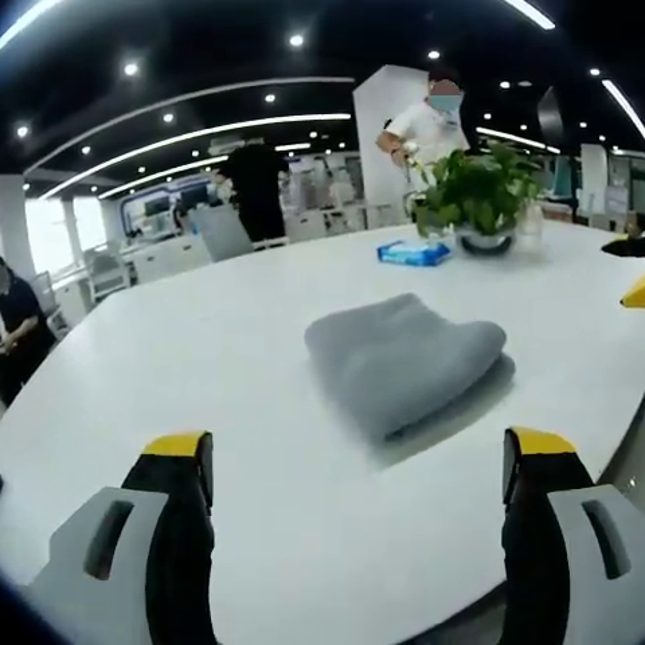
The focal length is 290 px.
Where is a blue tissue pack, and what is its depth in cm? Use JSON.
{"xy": [421, 254], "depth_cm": 65.1}
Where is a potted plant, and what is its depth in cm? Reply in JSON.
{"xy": [479, 195], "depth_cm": 59.9}
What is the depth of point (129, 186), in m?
3.67
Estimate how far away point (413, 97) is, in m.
2.82
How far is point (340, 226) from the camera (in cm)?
387.2
